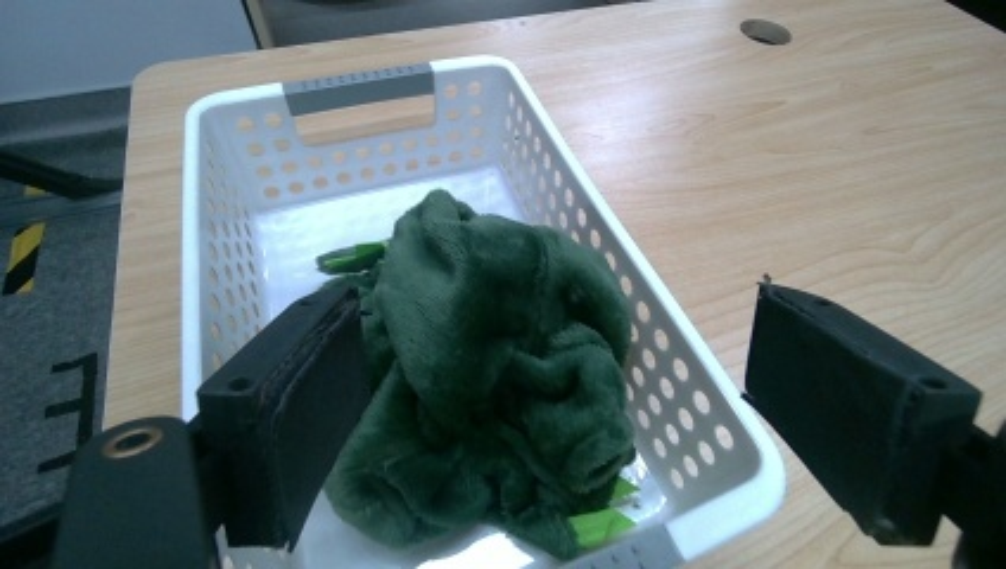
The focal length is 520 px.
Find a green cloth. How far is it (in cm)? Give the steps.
Location: (489, 442)
Edge pixels: (469, 525), (522, 226)
Size in the image = sqrt((522 - 469)**2 + (525 - 226)**2) = 304 px
Physical size ~ 11.5 cm
Depth = focal length * physical size / size in the image = 520 * 11.5 / 304 = 19.7 cm
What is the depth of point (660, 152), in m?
0.371
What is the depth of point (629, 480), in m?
0.227
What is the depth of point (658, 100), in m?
0.410
